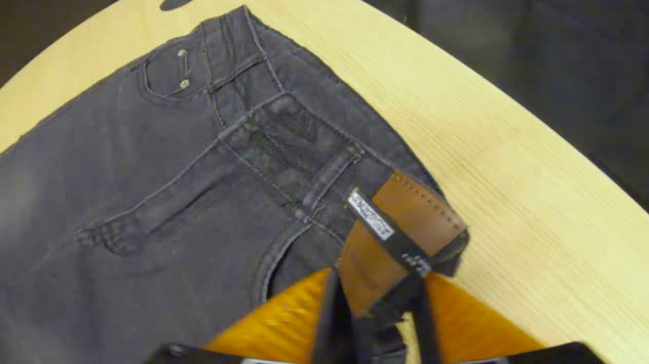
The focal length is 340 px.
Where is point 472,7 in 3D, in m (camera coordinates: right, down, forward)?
(0.347, -0.471, 0.627)

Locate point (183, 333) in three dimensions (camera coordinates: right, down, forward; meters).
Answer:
(-0.076, 0.091, 0.144)

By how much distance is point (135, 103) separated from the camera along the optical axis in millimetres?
235

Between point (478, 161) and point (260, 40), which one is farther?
point (260, 40)

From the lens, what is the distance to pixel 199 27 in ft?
0.893

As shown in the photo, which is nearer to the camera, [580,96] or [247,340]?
[247,340]

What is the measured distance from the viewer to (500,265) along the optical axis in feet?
0.475

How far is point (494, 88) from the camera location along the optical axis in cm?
19.7

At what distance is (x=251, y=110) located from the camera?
0.203 meters

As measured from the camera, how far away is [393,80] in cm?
21.4

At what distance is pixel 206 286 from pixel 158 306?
35 millimetres

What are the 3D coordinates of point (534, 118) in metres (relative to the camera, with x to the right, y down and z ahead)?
(0.137, -0.044, 0.180)

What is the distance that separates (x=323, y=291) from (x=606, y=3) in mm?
767

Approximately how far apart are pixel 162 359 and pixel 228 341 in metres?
0.025

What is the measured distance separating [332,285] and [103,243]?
0.152 m

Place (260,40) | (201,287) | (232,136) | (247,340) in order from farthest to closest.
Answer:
(260,40) > (232,136) > (201,287) > (247,340)

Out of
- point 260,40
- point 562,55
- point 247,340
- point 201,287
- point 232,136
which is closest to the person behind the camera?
point 247,340

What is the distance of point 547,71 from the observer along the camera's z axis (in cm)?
64.2

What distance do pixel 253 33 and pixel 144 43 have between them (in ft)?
0.498

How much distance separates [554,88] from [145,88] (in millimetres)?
875

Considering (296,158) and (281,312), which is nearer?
(281,312)

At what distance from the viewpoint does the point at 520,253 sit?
5.69 inches

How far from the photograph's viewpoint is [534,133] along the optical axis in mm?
175
